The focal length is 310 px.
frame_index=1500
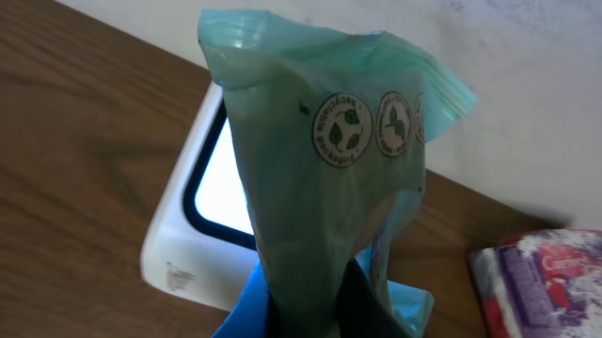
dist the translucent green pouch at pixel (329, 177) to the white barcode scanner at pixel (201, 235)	9 cm.
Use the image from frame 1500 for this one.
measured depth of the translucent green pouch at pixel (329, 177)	7 cm.
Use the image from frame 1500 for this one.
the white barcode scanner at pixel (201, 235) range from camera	13 cm.
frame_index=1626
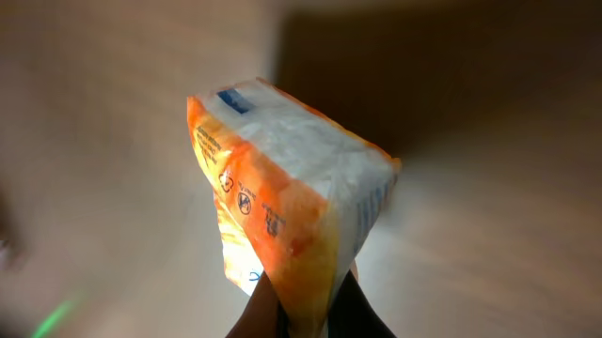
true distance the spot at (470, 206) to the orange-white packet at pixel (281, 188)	8 cm.
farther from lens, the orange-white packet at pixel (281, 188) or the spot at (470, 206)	The spot at (470, 206).
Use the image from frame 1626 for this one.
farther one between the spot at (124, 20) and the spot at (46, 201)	The spot at (46, 201).
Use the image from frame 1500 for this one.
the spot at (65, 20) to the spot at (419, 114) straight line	28 cm.
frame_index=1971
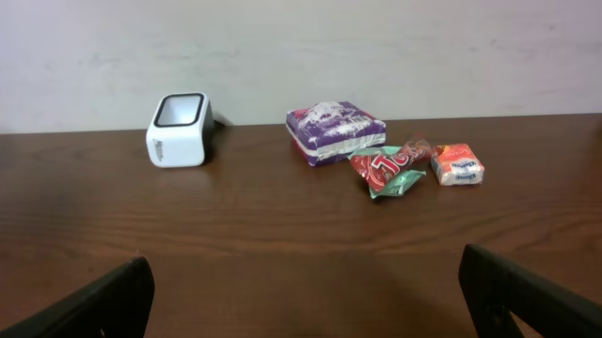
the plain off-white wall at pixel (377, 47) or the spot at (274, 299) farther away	The plain off-white wall at pixel (377, 47).
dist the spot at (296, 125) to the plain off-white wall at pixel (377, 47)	21 cm.
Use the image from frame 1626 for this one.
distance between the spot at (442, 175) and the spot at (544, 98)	3 cm.
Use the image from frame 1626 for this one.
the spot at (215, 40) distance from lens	10 cm.
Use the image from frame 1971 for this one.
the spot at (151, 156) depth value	48 cm.
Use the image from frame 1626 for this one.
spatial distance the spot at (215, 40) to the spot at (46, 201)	17 cm.
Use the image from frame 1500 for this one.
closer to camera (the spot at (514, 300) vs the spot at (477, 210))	The spot at (514, 300).
